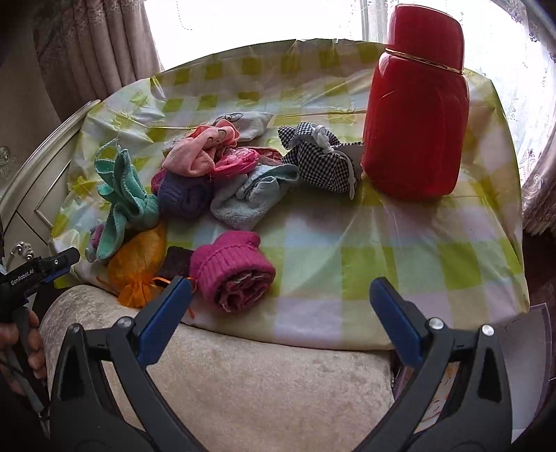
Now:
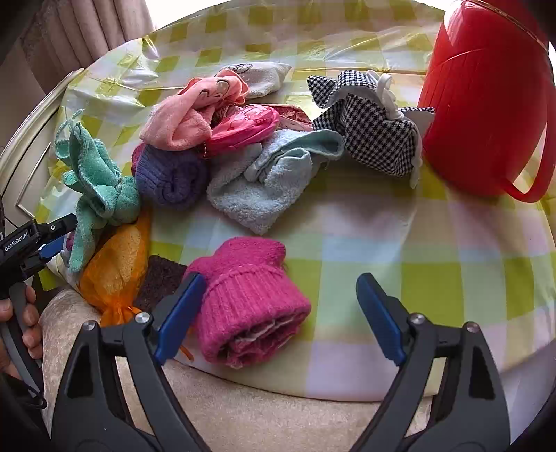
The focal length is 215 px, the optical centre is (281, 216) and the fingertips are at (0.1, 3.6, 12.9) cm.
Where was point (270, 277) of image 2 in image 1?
[249, 250]
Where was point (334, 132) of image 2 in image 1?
[293, 165]
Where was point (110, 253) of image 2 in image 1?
[136, 245]
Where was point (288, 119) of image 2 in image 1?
[267, 158]
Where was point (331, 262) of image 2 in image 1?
[293, 248]
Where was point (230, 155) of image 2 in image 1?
[226, 181]
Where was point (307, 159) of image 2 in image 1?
[275, 183]
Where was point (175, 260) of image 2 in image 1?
[187, 248]
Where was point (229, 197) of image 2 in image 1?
[226, 209]
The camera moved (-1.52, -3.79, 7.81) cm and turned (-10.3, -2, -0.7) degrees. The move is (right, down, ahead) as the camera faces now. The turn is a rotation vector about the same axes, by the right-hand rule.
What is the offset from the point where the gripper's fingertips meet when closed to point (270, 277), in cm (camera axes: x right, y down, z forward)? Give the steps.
Same point in image 1: (249, 250)
Lens distortion: small
Without the rotation = (249, 250) rotated by (10.3, 2, 0.7) degrees = (257, 211)
Shift in y = 211 - 277 = -66 px
Pixels from centre = 211 - 216 = -5 px
Depth = (focal length * move down - pixels from centre * move ahead) / shift = (215 * (-3.79) - (-5) * 7.81) / (-66) = (-814.85 - (-39.05)) / (-66) = -775.8 / (-66) = 11.8 cm
Right of the camera = (x - centre x) * depth / focal length = (270 - 281) * 11.8 / 215 = -0.6 cm
Down from the camera = (y - centre y) * depth / focal length = (277 - 216) * 11.8 / 215 = 3.3 cm
From the fingertips = (right, down, depth) - fingertips = (-0.6, 3.3, 11.8) - (0.1, 3.6, 12.9) = (-0.7, -0.3, -1.1) cm
Between the fingers? yes
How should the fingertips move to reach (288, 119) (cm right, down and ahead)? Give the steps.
Same point in image 1: (267, 158)
Lens distortion: too large to triangulate
Depth by eye ~ 18.6 cm
Right of the camera ~ 0.7 cm
Down from the camera ~ -9.1 cm
From the fingertips = (right, down, depth) - fingertips = (0.7, -9.1, 18.6) - (0.1, 3.6, 12.9) = (0.6, -12.7, 5.7) cm
Between the fingers? no
